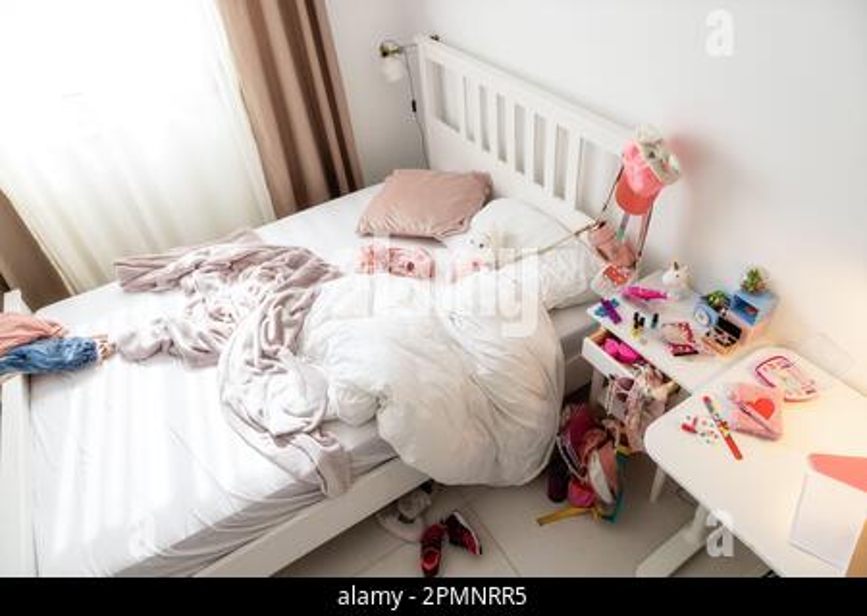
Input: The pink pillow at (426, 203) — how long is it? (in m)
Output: about 0.53 metres
